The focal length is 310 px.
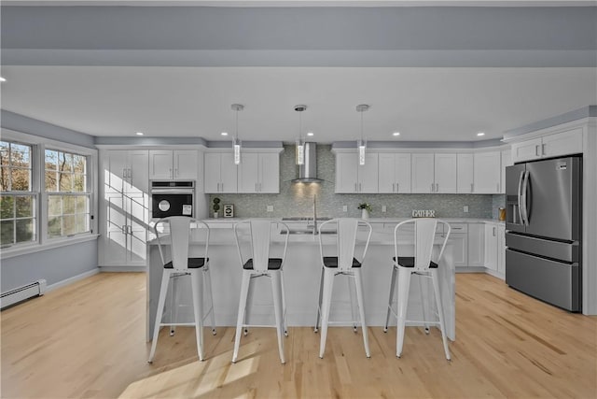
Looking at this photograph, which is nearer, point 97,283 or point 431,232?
point 431,232

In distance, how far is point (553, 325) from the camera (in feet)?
10.5

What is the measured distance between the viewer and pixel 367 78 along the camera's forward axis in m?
2.72

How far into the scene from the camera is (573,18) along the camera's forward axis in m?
1.87

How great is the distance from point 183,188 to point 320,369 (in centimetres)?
401

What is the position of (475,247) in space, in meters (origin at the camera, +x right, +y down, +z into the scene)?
(3.07, 0.83, 5.43)

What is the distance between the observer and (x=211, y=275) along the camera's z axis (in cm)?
309

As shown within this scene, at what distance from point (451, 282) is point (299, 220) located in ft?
9.79

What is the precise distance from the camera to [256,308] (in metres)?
3.06

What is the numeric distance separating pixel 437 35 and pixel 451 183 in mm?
4325

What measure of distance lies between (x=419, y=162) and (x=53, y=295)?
5.99 meters

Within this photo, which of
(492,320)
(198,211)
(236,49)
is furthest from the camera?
(198,211)

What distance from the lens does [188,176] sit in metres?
5.41

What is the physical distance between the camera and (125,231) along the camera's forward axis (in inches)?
211

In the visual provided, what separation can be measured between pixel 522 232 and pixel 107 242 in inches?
252

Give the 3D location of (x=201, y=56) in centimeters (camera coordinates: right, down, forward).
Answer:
(-60, -89, 194)

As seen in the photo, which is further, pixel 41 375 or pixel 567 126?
pixel 567 126

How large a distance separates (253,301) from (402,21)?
2608 millimetres

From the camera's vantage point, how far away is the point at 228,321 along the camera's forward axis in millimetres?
3098

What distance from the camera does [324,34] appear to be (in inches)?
74.5

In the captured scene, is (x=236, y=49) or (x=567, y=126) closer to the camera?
(x=236, y=49)

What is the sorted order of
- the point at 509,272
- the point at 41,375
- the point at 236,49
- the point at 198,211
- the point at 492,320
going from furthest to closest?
1. the point at 198,211
2. the point at 509,272
3. the point at 492,320
4. the point at 41,375
5. the point at 236,49

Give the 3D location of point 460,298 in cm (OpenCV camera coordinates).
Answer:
(210, 128, 405)
